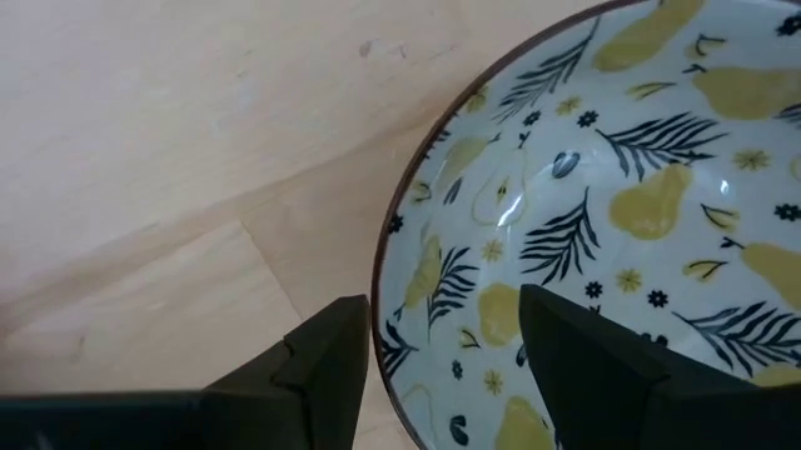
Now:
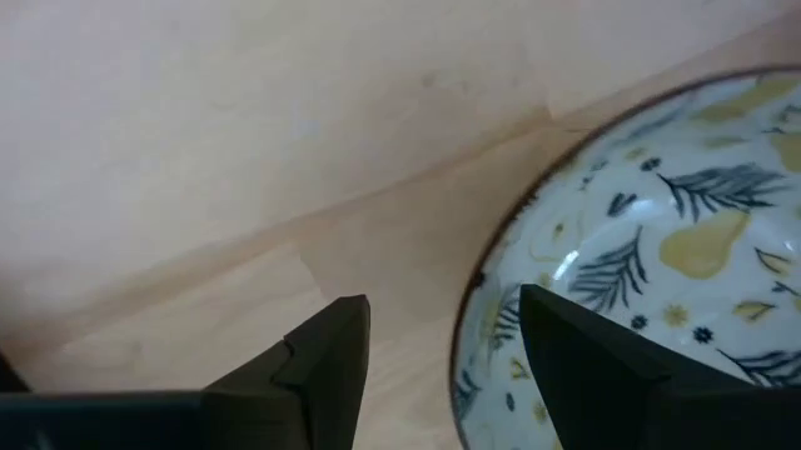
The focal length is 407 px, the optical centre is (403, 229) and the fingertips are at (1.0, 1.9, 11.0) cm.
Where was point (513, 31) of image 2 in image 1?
out of view
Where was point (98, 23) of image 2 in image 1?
out of view
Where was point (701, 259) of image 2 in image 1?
[650, 219]
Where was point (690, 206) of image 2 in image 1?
[633, 164]
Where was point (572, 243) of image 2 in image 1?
[517, 206]
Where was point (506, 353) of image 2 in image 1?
[453, 321]
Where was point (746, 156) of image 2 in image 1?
[676, 103]
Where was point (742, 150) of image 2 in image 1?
[670, 96]
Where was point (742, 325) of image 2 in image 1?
[695, 285]
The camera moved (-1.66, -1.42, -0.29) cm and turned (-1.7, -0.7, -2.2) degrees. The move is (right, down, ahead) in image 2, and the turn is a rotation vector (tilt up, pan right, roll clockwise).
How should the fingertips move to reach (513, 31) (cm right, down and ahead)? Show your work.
Same point in image 1: out of view, so can't triangulate
Depth by eye ≈ 12.9 cm
Right of the camera = (x − centre x) × depth ÷ focal length = (513 − 403) × 12.9 ÷ 407 = 3.5 cm
Down from the camera = (y − centre y) × depth ÷ focal length = (31 − 229) × 12.9 ÷ 407 = -6.3 cm
From the fingertips = (right, down, depth) − fingertips = (3.5, -6.3, 12.9) − (1.0, 1.9, 11.0) = (2.5, -8.2, 1.9) cm
Between the fingers? no
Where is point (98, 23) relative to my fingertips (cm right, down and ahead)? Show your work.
Same point in image 1: out of view, so can't triangulate
Depth by eye ≈ 12.6 cm
Right of the camera ≈ -9.6 cm
Down from the camera ≈ -6.5 cm
From the fingertips = (right, down, depth) − fingertips = (-9.6, -6.5, 12.6) − (1.0, 1.9, 11.0) = (-10.6, -8.4, 1.6) cm
Between the fingers? no
